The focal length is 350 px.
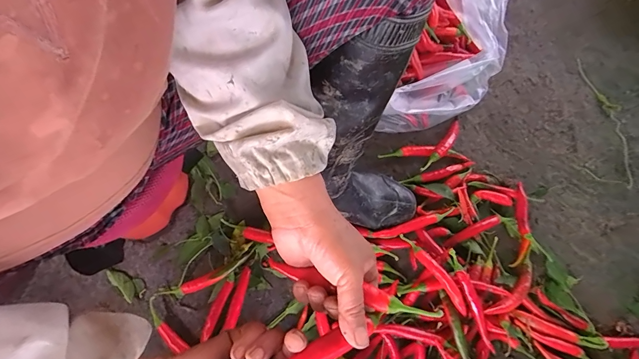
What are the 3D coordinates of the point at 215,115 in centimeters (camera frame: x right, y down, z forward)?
(-8.2, -5.0, 27.3)

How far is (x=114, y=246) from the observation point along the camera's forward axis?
568 millimetres

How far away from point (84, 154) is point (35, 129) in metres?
0.05

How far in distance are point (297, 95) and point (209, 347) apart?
23.0 centimetres

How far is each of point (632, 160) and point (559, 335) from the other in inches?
15.27

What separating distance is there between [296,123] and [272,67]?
0.06m

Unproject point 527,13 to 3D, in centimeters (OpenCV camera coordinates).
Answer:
(47.4, -37.9, 79.2)

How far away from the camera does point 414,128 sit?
26.53 inches

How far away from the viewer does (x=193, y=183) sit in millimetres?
604

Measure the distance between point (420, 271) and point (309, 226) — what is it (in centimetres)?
33.1

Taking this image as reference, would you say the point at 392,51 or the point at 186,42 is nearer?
the point at 186,42

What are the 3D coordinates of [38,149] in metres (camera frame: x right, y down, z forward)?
(-0.156, -0.017, 0.193)

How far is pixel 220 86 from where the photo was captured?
10.47 inches

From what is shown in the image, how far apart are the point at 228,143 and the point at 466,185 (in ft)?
1.62

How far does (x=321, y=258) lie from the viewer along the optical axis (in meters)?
0.29

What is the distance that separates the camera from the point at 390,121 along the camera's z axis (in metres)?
0.67

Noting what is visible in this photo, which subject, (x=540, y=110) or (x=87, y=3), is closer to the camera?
(x=87, y=3)

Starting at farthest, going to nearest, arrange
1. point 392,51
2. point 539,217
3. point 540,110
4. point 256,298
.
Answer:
point 540,110, point 539,217, point 256,298, point 392,51

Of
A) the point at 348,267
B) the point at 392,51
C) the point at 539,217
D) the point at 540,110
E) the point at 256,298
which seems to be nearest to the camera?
the point at 348,267

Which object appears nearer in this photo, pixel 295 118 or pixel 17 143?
pixel 17 143

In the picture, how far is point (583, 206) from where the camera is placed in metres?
0.64

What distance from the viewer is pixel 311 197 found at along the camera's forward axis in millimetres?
297

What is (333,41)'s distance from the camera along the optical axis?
319mm
